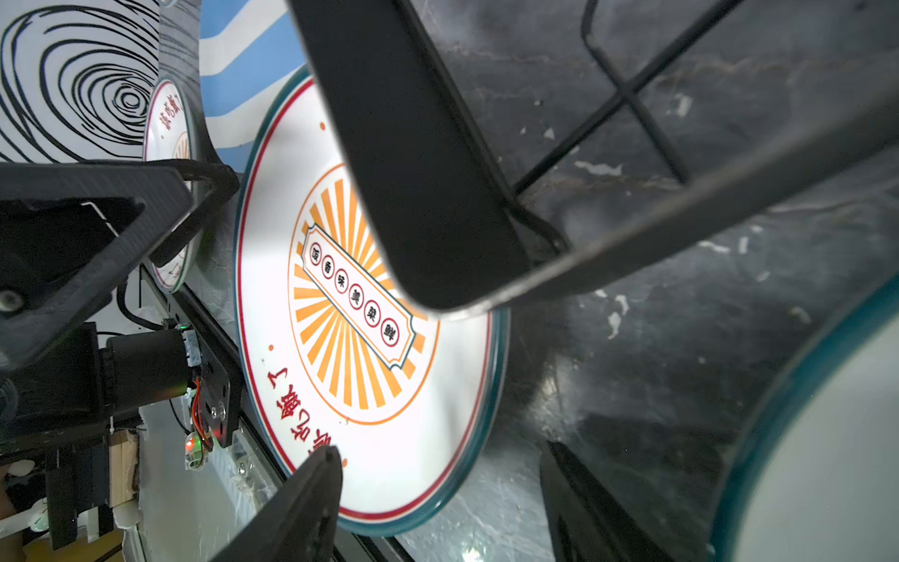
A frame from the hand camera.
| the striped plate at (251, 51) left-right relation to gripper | left |
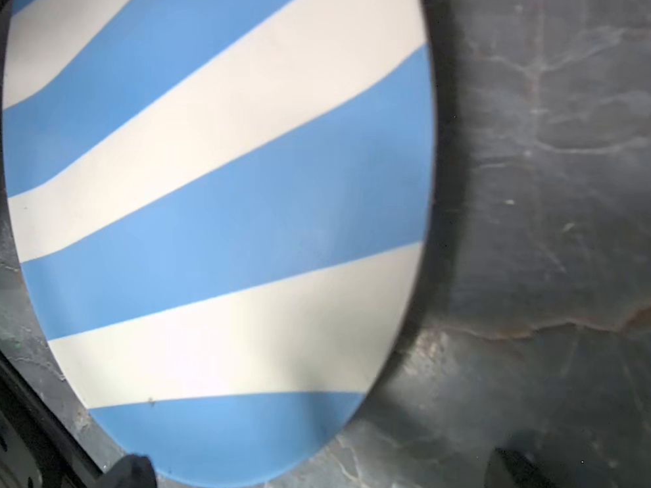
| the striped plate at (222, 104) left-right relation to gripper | left |
